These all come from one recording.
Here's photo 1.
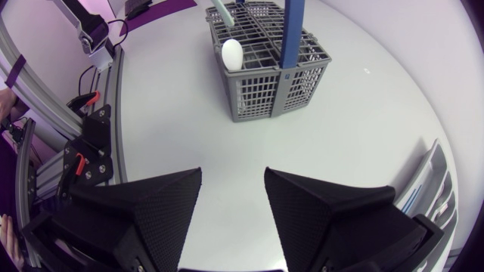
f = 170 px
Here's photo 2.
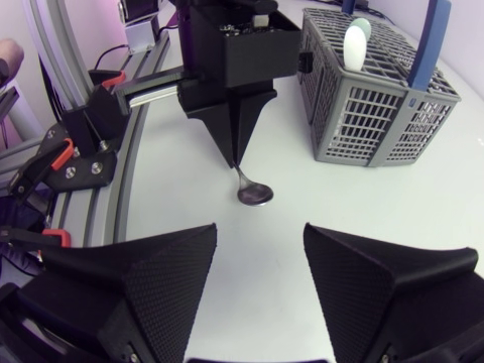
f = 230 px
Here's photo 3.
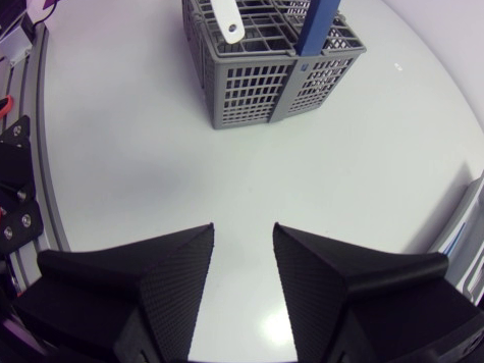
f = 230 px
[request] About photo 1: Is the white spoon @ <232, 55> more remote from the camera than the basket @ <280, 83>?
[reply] no
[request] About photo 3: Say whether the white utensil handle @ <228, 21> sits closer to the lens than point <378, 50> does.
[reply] yes
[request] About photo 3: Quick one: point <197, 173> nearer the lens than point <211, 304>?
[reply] no
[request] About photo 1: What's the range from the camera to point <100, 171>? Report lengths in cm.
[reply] approximately 21 centimeters
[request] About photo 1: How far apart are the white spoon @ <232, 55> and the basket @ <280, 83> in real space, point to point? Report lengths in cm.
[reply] approximately 7 centimeters
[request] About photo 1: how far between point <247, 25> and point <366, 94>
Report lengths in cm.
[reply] approximately 31 centimeters
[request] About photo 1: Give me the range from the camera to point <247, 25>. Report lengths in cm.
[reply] approximately 24 centimeters
